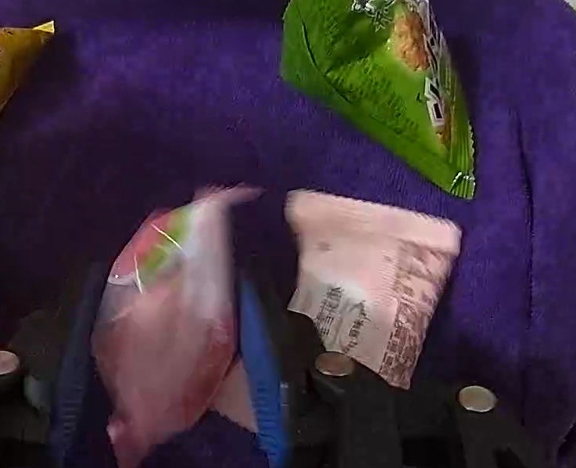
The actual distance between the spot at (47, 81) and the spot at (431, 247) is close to 7.4 in.
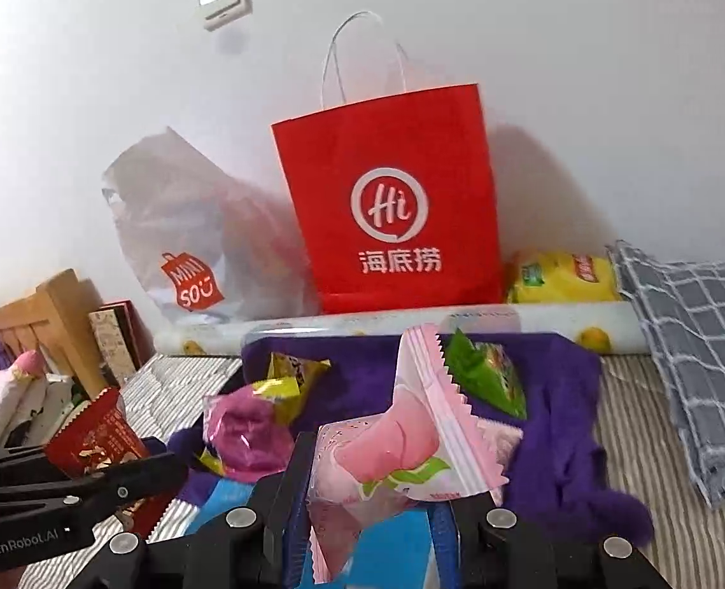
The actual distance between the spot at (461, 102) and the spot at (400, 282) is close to 8.4 in.
